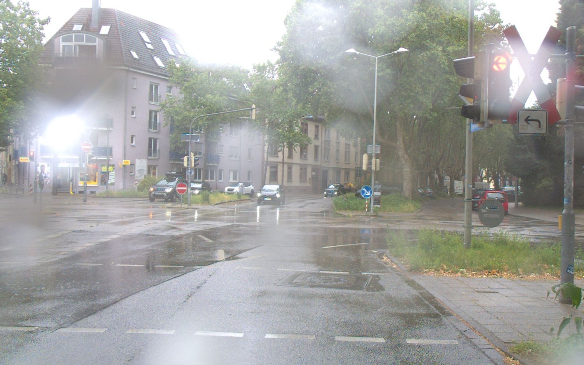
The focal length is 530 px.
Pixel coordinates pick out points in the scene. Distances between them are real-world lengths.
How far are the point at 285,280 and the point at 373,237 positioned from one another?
64.3ft

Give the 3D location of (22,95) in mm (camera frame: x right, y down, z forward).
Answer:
(-18195, -5613, 36545)

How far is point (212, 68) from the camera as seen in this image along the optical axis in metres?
54.0

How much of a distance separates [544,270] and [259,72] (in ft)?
190

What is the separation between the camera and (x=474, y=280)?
333 inches

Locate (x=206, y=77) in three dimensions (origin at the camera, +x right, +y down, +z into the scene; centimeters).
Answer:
(-831, -974, 5192)

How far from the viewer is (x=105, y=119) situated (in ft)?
173

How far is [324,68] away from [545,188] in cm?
2296

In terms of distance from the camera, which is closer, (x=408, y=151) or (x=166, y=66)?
(x=408, y=151)

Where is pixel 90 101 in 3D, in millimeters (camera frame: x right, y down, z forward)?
(-19858, -7577, 53074)

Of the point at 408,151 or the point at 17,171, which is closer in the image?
the point at 408,151

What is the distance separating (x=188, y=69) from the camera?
55324mm

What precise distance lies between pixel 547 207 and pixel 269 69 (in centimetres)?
3655

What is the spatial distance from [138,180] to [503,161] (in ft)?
168

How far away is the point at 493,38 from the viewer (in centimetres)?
698

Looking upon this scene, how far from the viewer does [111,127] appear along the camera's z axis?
5295 cm

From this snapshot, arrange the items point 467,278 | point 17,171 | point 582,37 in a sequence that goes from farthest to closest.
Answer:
point 17,171, point 467,278, point 582,37

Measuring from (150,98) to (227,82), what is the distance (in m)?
8.26

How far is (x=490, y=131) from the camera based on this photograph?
23.5 ft

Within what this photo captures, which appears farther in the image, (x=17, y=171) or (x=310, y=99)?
(x=17, y=171)

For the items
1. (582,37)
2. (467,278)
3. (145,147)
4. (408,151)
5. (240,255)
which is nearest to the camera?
(582,37)

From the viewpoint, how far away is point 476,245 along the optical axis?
11336 mm

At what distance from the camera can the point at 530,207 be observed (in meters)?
41.9
